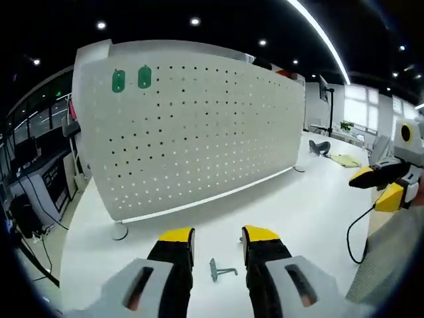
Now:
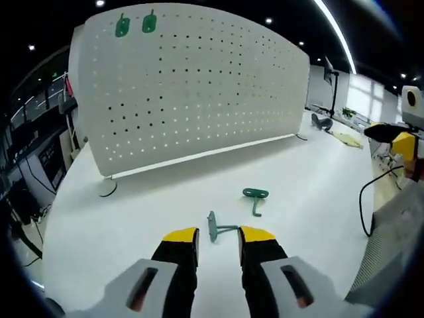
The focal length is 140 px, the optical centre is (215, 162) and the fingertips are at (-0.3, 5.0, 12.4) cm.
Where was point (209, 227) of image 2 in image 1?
[211, 270]
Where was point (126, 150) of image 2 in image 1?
[135, 201]
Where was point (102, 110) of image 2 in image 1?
[106, 157]
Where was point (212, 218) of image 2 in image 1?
[213, 264]
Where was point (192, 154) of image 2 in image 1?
[196, 201]
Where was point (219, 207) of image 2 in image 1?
[220, 253]
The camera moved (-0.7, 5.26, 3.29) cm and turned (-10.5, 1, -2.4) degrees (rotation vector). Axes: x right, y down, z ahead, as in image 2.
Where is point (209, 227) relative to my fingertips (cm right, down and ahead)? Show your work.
In image 1: (211, 270)
Lens distortion: too large to triangulate
Depth ≈ 16.8 cm
Right of the camera ≈ -0.7 cm
Down from the camera ≈ 8.4 cm
Offset = (right, down, depth) − fingertips = (-0.7, 8.4, 16.8) − (-0.3, 5.0, 12.4) = (-0.4, 3.4, 4.4) cm
Between the fingers? no
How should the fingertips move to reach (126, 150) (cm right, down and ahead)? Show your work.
In image 1: (135, 201)
Lens distortion: too large to triangulate
Depth ≈ 24.7 cm
Right of the camera ≈ -18.3 cm
Down from the camera ≈ -2.4 cm
Offset = (right, down, depth) − fingertips = (-18.3, -2.4, 24.7) − (-0.3, 5.0, 12.4) = (-18.0, -7.4, 12.3) cm
Between the fingers? no
